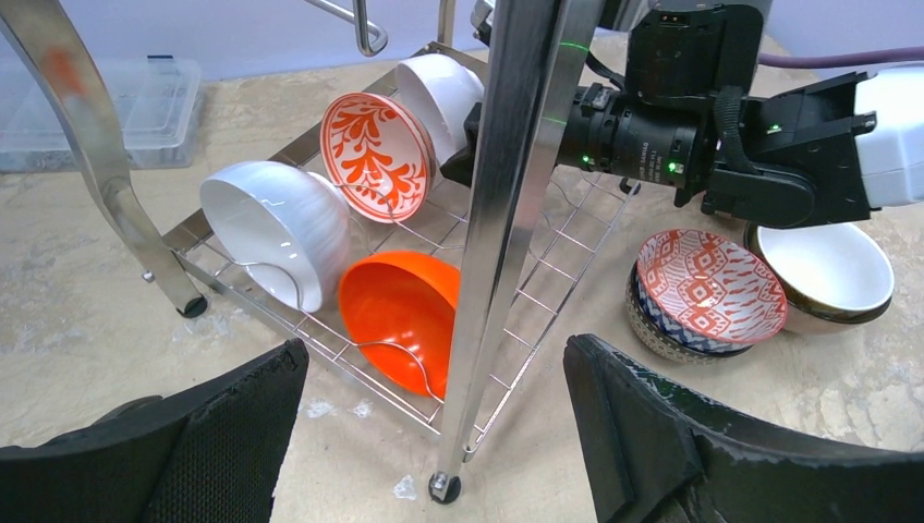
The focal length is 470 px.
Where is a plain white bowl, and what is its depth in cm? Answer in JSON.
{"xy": [274, 207], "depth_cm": 29.3}
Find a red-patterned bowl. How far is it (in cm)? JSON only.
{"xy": [714, 289], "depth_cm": 41.7}
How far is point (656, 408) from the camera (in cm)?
8.9
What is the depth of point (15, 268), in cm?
40.4
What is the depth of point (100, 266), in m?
0.414
